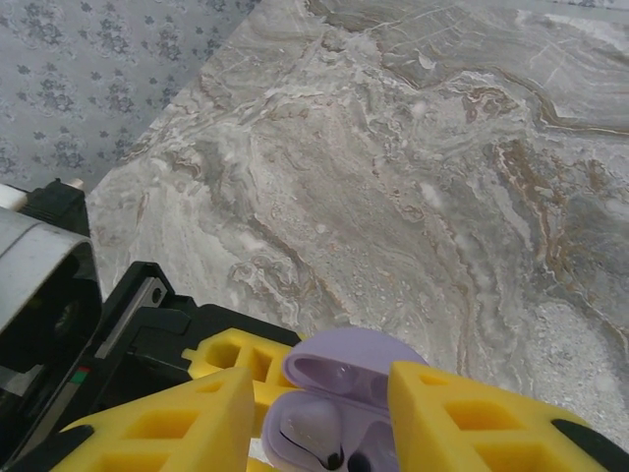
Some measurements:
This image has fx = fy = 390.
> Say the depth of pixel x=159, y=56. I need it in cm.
It's roughly 60.7 centimeters from the lens.
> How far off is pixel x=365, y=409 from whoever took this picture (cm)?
That's 11.1 centimeters.
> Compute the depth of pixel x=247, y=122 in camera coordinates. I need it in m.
It's about 0.511 meters away.
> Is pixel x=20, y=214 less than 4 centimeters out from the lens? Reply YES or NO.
NO.
